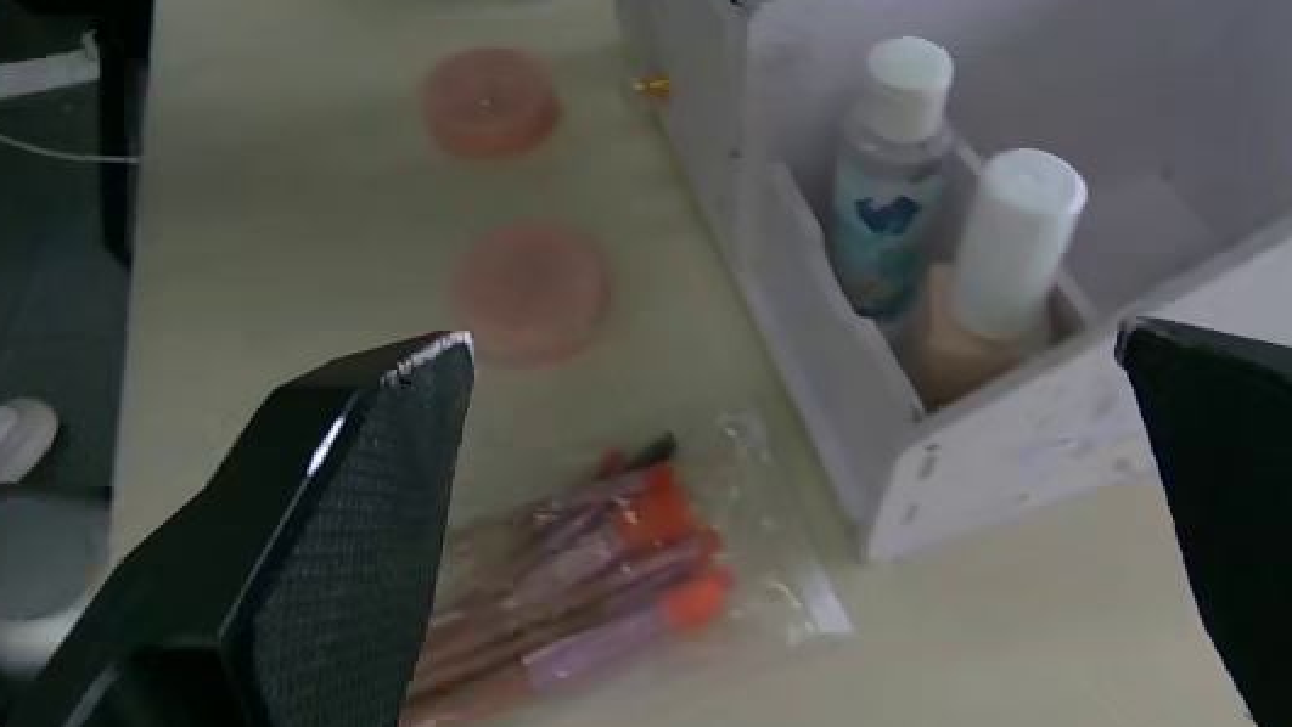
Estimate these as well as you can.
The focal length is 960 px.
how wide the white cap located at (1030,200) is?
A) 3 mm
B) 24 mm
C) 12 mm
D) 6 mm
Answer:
B
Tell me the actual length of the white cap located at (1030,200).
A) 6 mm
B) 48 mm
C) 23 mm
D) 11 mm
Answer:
B
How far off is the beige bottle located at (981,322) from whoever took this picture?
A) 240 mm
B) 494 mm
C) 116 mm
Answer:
A
